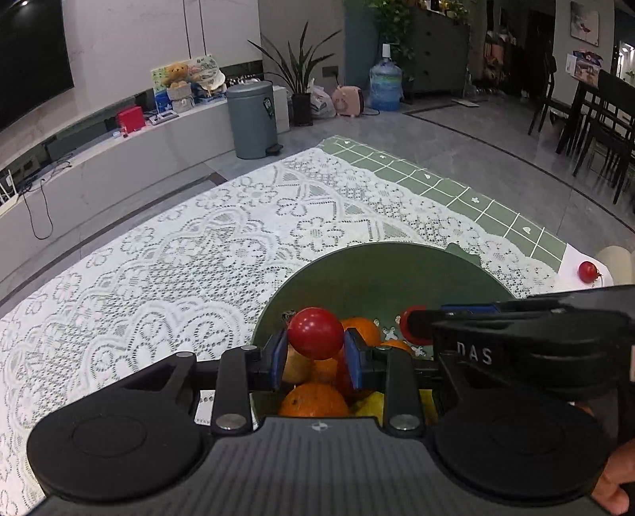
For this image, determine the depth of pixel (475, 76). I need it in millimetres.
About 3125 mm.

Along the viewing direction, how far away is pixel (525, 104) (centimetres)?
I'd estimate 311.8 cm.

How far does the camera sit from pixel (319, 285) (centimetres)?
Maybe 22.6 cm.

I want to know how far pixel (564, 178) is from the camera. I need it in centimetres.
It's about 144.5 cm away.

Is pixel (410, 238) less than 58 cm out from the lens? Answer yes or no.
Yes.

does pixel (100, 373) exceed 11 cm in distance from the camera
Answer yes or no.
Yes.

